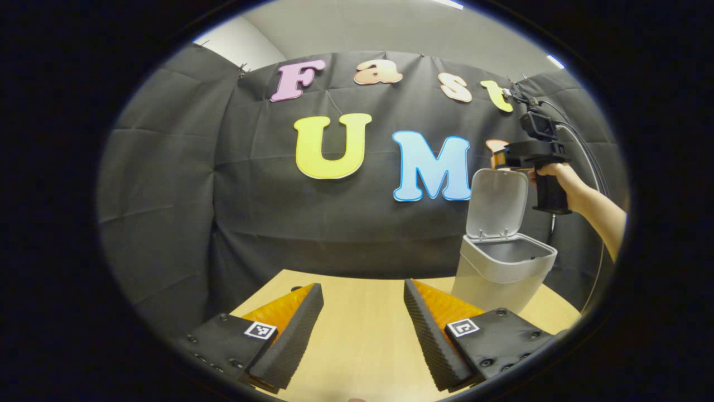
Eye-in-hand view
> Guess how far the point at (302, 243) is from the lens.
Around 79.3 cm
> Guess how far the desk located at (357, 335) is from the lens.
Around 39.8 cm
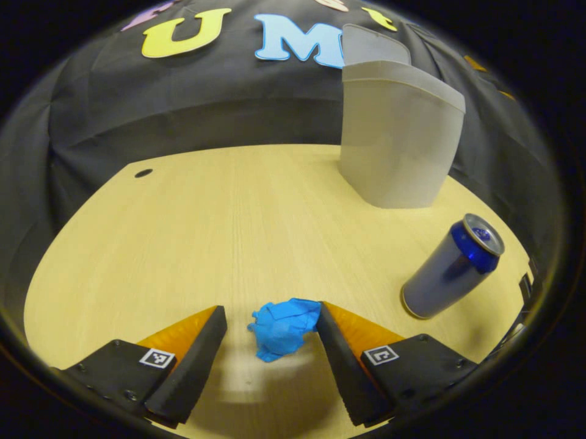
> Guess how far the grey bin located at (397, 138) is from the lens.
Around 24.3 cm
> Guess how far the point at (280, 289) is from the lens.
Around 19.1 cm
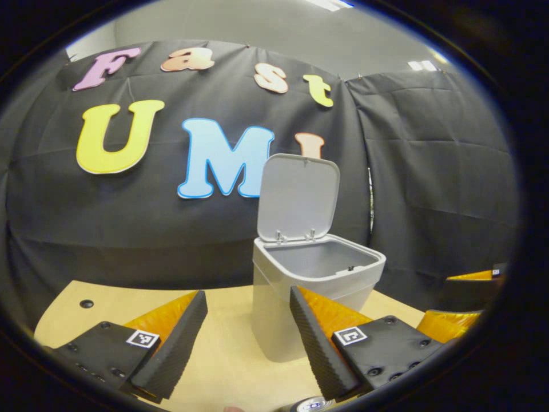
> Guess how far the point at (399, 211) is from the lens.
Around 78.8 cm
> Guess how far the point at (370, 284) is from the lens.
Around 25.5 cm
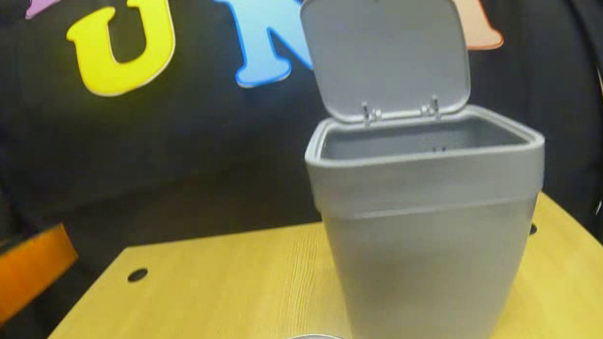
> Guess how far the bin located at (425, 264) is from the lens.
Around 22.4 cm
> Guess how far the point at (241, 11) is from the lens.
Around 55.6 cm
